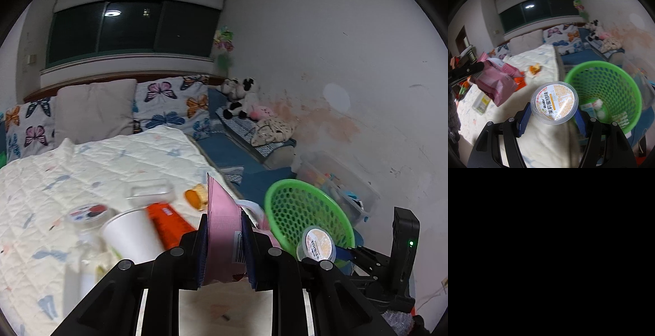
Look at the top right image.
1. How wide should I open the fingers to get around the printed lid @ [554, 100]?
6.9cm
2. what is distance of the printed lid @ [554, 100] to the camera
11.1cm
